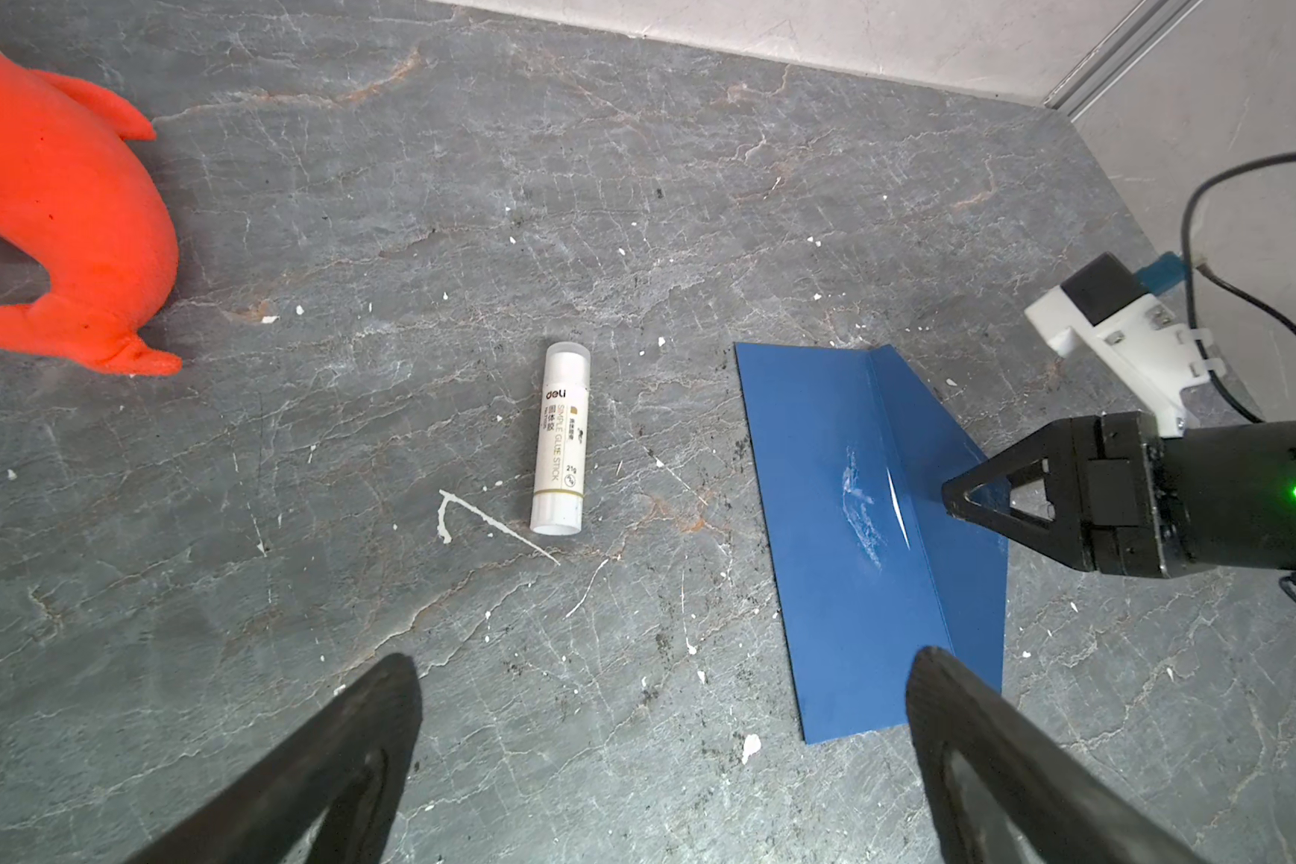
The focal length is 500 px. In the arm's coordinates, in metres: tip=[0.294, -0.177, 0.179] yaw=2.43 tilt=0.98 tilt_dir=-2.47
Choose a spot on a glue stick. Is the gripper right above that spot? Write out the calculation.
Glue stick: at (561, 440)
Where the gripper would land: (566, 688)
Error right in the picture ≈ -0.014 m
Error up in the picture ≈ 0.105 m
Picture right, in the arm's axes = (cos(yaw), sin(yaw)) = (cos(2.43), sin(2.43)) = (-0.757, 0.653)
Picture up, in the arm's axes = (-sin(yaw), cos(yaw)) = (-0.653, -0.757)
Move = error right * picture right + error up * picture up = -0.014 * (-0.757, 0.653) + 0.105 * (-0.653, -0.757) = (-0.058, -0.089) m
Target = tip + move = (0.294, -0.177) + (-0.058, -0.089) = (0.236, -0.266) m
Distance to move = sqrt((-0.058)^2 + (-0.089)^2) = 0.106 m
Lined up (within 0.02 m)? 0.106 >= 0.02, so no
